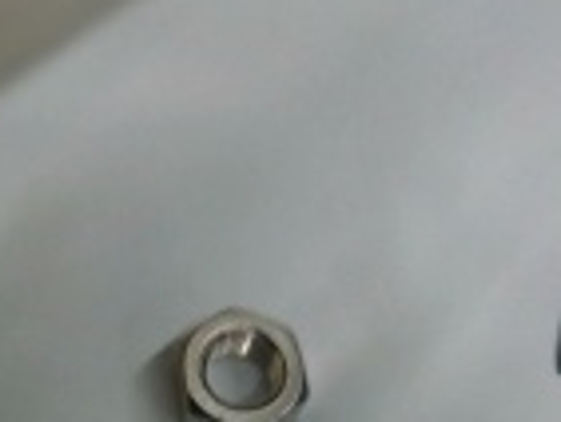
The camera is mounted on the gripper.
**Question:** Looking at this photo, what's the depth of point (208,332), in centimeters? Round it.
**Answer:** That's 15 cm.

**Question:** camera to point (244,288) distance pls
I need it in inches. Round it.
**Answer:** About 7 in from the camera.

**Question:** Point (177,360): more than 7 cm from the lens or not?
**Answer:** Yes.

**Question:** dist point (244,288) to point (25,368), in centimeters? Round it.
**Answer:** Roughly 4 cm.

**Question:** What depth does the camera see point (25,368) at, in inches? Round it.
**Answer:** Point (25,368) sits about 6 in away.

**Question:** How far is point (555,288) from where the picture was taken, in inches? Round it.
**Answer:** 7 in from the camera.

